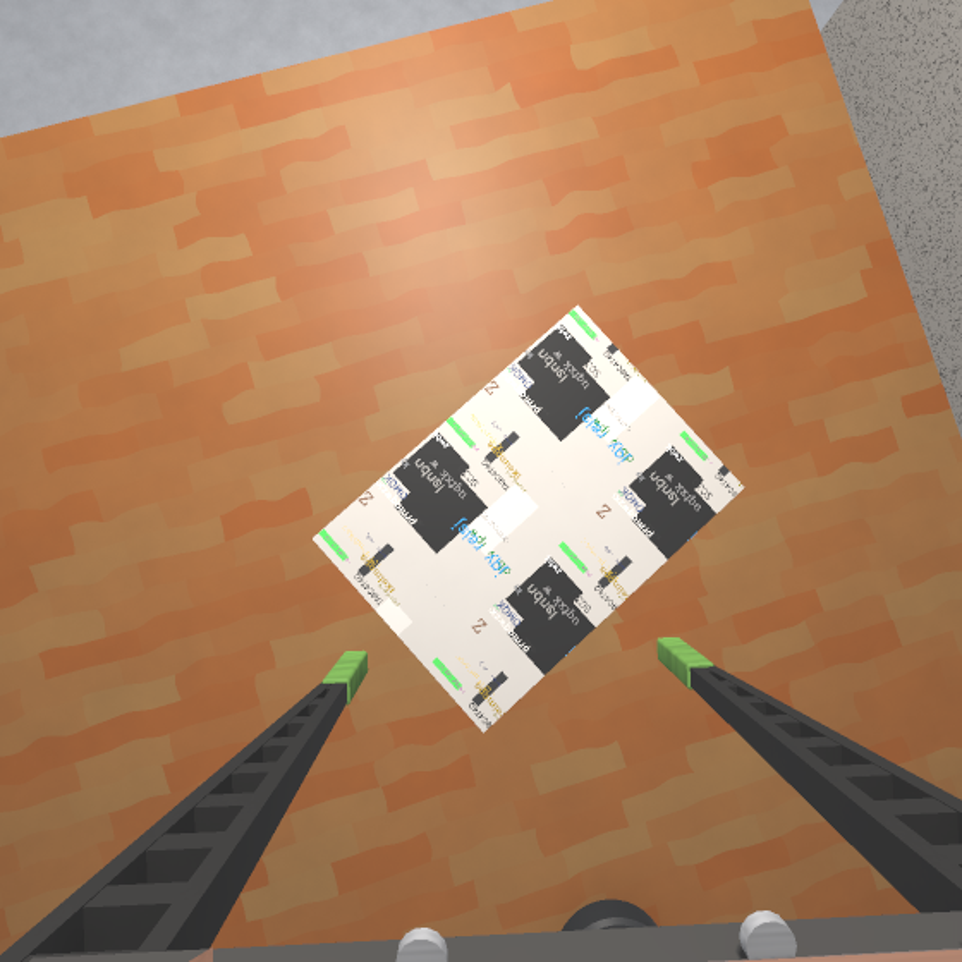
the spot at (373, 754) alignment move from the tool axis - Left 93 mm, then down 162 mm
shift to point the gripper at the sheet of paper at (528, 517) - Right 32 mm, then up 27 mm
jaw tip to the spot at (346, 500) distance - 271 mm
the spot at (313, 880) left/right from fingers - Left 139 mm
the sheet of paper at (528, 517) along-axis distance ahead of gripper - 242 mm
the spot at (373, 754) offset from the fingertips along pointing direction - 230 mm
